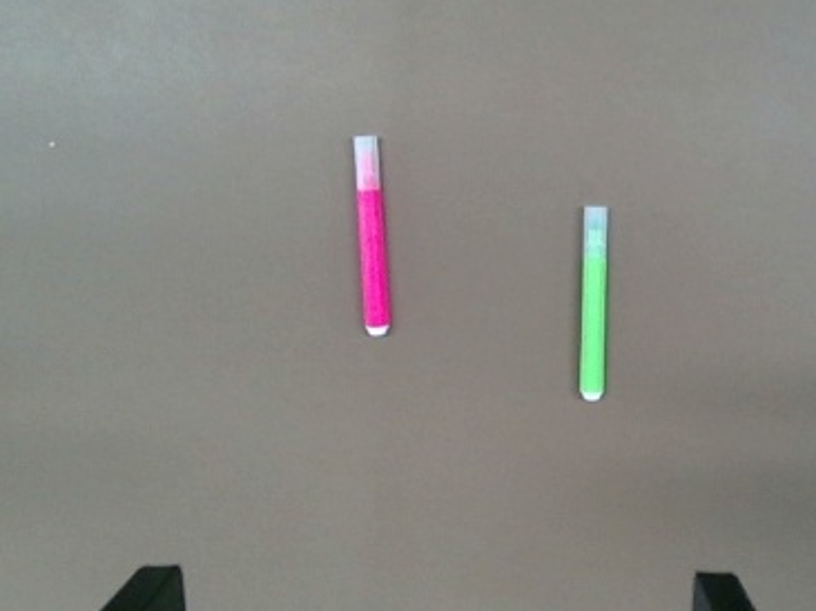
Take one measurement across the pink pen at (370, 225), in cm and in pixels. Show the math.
Real size ≈ 13.4 cm
Opposite edges: (364, 136), (378, 336)
Size in the image = sqrt((378 - 364)^2 + (336 - 136)^2) = 200 px
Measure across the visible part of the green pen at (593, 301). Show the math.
Real size ≈ 13.3 cm
Opposite edges: (592, 400), (595, 206)
Size in the image = sqrt((595 - 592)^2 + (400 - 206)^2) = 194 px
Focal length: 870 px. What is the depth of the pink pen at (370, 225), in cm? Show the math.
Distance = focal length * real size / size in the image = 870 * 13.4 / 200 = 58.3 cm
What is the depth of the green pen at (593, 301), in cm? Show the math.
Distance = focal length * real size / size in the image = 870 * 13.3 / 194 = 59.6 cm
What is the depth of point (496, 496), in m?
0.609
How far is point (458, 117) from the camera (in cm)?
57.2
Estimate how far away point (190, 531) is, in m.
0.608
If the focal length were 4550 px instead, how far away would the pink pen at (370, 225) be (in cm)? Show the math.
Distance = focal length * real size / size in the image = 4550 * 13.4 / 200 = 304.9 cm
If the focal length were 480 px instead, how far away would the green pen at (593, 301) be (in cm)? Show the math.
Distance = focal length * real size / size in the image = 480 * 13.3 / 194 = 32.9 cm
